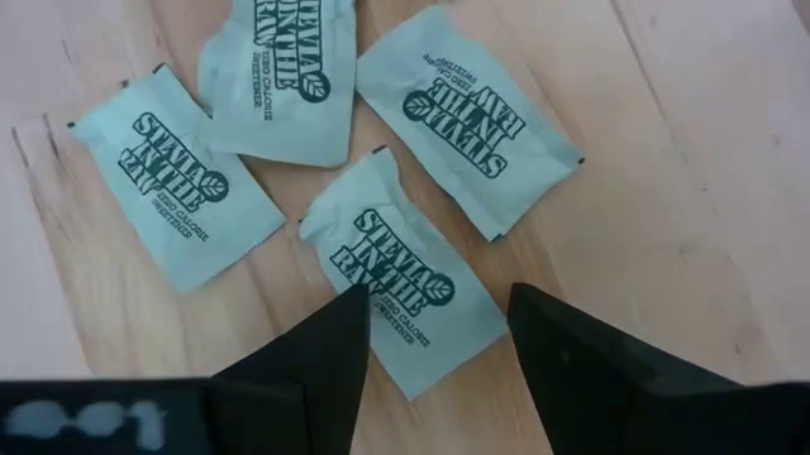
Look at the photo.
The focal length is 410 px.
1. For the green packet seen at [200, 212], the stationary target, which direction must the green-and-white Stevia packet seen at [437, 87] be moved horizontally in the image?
left
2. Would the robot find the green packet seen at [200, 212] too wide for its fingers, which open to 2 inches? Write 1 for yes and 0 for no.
0
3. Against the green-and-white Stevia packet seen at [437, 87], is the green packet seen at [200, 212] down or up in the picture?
down
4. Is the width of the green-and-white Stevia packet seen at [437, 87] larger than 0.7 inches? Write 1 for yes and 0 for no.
1
